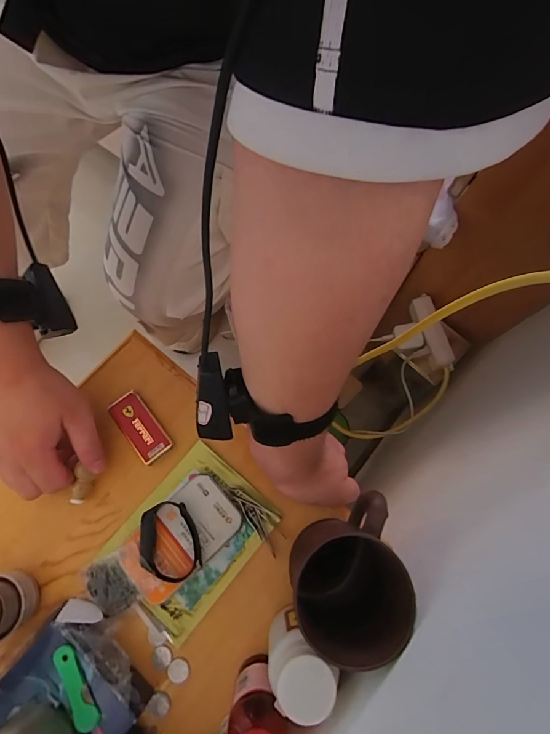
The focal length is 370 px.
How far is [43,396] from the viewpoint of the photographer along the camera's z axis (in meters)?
0.326

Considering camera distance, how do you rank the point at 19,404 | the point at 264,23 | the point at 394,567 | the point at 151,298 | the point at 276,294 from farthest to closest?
1. the point at 151,298
2. the point at 19,404
3. the point at 394,567
4. the point at 276,294
5. the point at 264,23

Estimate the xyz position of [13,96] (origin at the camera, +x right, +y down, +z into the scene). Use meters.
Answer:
(-0.346, -0.357, 0.496)

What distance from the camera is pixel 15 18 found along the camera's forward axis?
1.245ft

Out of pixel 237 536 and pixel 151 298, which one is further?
pixel 151 298

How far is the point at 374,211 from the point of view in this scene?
6.65 inches

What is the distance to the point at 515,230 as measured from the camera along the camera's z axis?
42.9cm

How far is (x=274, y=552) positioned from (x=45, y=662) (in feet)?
0.664

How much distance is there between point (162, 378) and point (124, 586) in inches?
7.84

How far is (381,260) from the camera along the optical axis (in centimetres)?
18.2

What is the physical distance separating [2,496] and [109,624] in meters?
0.165

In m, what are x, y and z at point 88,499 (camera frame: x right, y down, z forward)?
(-0.186, 0.132, 0.374)

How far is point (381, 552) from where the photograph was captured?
263 mm

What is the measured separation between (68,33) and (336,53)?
0.438 metres

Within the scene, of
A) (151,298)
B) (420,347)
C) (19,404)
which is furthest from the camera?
(420,347)

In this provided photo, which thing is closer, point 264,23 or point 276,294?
point 264,23

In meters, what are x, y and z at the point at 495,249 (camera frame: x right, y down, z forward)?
(0.273, -0.146, 0.464)

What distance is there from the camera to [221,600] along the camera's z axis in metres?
0.362

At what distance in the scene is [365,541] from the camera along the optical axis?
0.269 metres

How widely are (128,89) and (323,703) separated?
0.608 metres

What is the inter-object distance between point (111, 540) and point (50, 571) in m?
0.061

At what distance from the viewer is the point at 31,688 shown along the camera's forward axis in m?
0.303

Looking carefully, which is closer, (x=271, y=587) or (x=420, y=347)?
(x=271, y=587)
